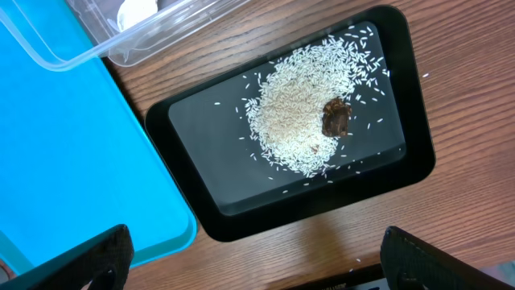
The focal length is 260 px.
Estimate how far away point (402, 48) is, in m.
0.255
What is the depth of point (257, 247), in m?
0.374
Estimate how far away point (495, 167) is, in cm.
31.6
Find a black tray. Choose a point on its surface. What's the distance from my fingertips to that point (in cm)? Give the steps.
Where the fingertips would meet: pixel (254, 240), depth ~ 9.5 cm
Black tray: pixel (201, 128), depth ~ 31.3 cm
Forward = object depth - fingertip depth = 31.3 - 9.5 = 21.8 cm
Right of the fingertips ~ -6.4 cm
Down from the fingertips ~ -5.3 cm
Total distance = sqrt(forward**2 + right**2 + down**2) = sqrt(21.8**2 + (-6.4)**2 + (-5.3)**2) = 23.3 cm
